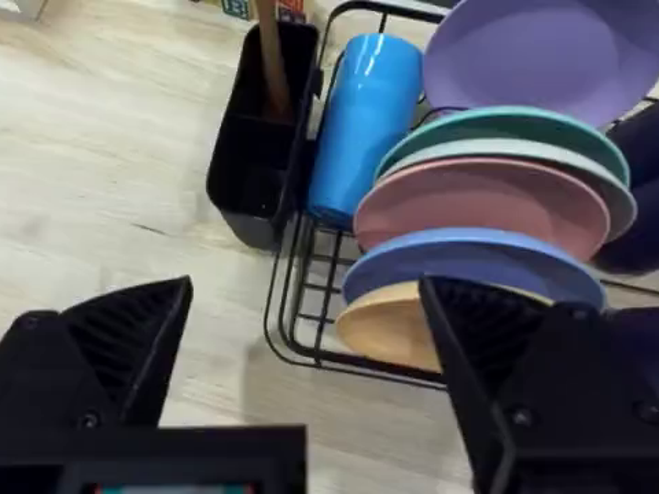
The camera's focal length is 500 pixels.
Find the distance between the tall black utensil holder at x=251, y=163 and the camera. Reply in plain English.
It's about 438mm away.

So is the blue cup at x=354, y=124 further from the camera than 700mm, would you say? Write 1 for yes and 0 for no.
0

The tall black utensil holder at x=251, y=163 is how far from the blue cup at x=354, y=124? Reply in plain English.
It's about 100mm.

Let me know the depth of the surface at x=114, y=143. Reply in plain English.
It's roughly 469mm from the lens.

Camera distance of the surface at x=453, y=131? Reply in plain English.
About 328mm from the camera.

the depth at the surface at x=485, y=216? Reply in plain English.
Roughly 387mm.

i need the depth for the surface at x=22, y=34
Reply in plain English.
Maybe 492mm.

Say whether the surface at x=374, y=224 is located less than 200mm from the camera that shot this. Write 1 for yes and 0 for no.
0

